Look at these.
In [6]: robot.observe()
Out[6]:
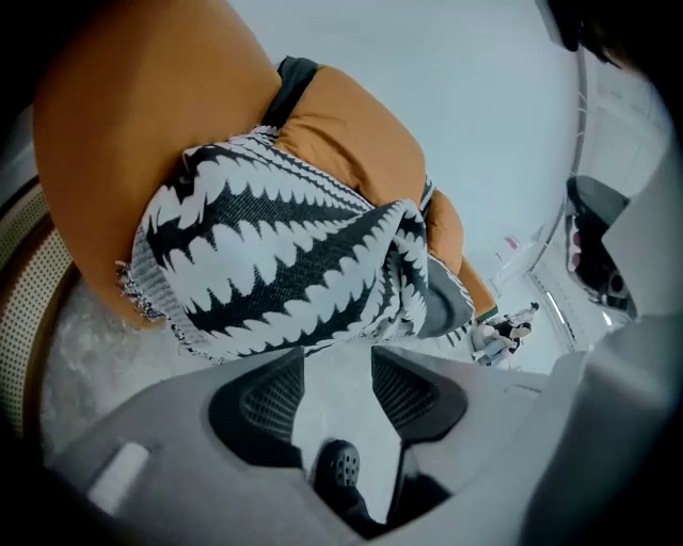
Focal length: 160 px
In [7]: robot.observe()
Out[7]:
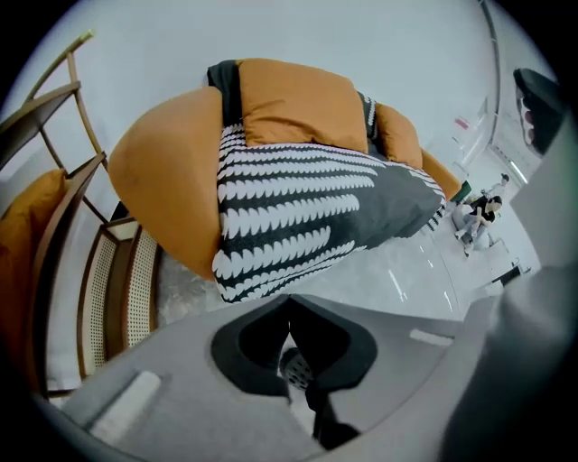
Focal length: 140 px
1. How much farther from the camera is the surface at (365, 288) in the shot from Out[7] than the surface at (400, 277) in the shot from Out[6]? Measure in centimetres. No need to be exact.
33
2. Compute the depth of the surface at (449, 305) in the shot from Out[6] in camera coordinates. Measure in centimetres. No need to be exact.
47
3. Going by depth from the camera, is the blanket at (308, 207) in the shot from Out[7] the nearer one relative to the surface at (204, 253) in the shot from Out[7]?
no
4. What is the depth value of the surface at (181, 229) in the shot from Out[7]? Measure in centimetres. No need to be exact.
15
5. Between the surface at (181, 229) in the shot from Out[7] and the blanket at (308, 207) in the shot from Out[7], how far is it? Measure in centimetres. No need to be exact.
22
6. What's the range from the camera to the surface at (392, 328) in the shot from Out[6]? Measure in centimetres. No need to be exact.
28
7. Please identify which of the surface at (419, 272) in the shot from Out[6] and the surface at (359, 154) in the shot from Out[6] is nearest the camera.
surface at (419, 272) in the shot from Out[6]
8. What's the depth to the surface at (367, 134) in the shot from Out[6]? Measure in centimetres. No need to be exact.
34
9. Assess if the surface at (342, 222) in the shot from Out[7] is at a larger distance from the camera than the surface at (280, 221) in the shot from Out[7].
yes
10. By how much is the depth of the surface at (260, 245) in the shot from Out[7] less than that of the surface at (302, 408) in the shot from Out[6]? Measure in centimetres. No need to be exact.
14
